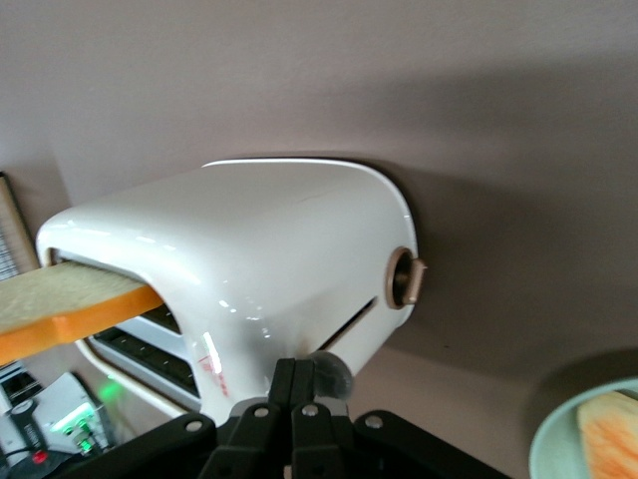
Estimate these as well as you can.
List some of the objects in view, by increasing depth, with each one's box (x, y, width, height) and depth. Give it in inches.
- white toaster: [37, 159, 388, 265], 6.6 in
- bread slice: [0, 261, 162, 103], 7.0 in
- bread slice: [577, 392, 61, 87], 8.2 in
- light green plate: [529, 379, 109, 100], 10.0 in

